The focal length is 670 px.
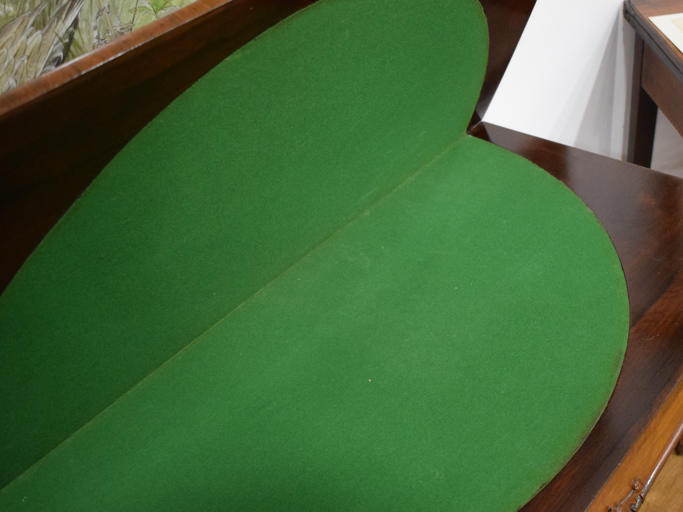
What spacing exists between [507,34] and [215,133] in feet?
1.78

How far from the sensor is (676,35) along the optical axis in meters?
1.46

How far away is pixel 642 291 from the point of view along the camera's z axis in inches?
32.3

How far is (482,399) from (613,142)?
4.73ft

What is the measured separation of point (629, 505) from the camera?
70 centimetres

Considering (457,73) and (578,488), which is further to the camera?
(457,73)

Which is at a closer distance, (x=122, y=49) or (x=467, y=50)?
(x=122, y=49)

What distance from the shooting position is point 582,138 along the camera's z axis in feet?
6.02

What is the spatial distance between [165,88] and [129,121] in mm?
43

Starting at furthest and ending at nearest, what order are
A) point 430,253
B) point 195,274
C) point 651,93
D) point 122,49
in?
1. point 651,93
2. point 430,253
3. point 195,274
4. point 122,49

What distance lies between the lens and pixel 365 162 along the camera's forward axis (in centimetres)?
92

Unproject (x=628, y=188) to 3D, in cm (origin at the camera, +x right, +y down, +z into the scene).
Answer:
(43, -10, 97)

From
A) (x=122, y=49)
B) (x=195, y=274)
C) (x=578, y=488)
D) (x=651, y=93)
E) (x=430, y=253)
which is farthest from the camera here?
(x=651, y=93)

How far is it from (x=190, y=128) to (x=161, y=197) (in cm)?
8

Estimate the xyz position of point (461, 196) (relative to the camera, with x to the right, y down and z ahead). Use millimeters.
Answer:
(180, -90, 1001)

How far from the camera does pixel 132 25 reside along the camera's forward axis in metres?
0.79

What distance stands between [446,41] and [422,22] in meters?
0.08

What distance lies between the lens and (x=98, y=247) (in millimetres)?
652

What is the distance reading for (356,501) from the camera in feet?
2.15

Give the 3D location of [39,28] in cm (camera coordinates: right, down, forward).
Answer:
(-31, -23, 71)

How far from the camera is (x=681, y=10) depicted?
1550 millimetres

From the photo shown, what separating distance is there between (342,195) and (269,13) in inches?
12.8

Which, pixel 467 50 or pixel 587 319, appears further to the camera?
pixel 467 50
